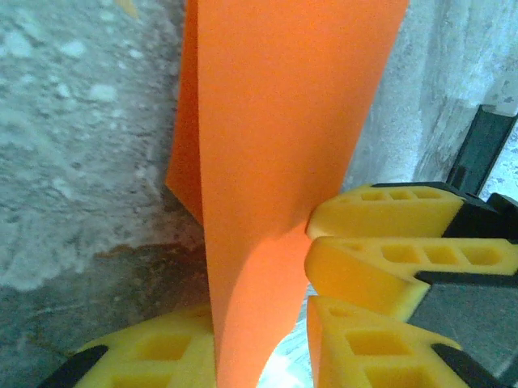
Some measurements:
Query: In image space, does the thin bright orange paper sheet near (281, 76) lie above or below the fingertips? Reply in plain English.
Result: The thin bright orange paper sheet near (281, 76) appears above the fingertips in the image.
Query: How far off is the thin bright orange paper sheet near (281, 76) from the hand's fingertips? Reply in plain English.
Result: Right now, the thin bright orange paper sheet near (281, 76) is 2.6 inches from the gripper tips.
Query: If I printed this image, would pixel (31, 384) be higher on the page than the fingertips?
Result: No.
